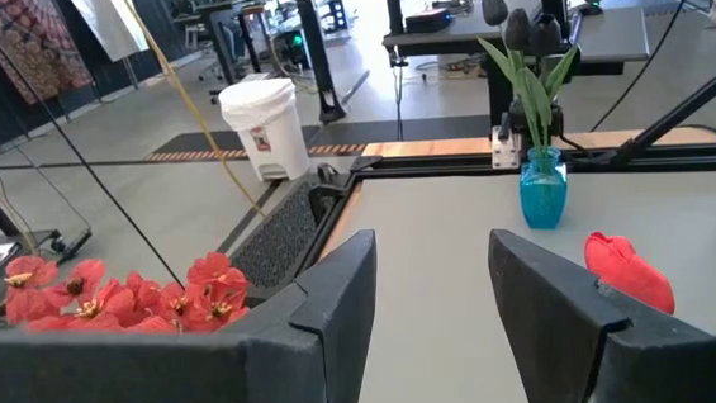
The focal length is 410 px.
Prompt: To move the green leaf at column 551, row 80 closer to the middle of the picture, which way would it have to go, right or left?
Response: left

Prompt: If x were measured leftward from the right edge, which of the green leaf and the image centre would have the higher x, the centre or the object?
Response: the centre

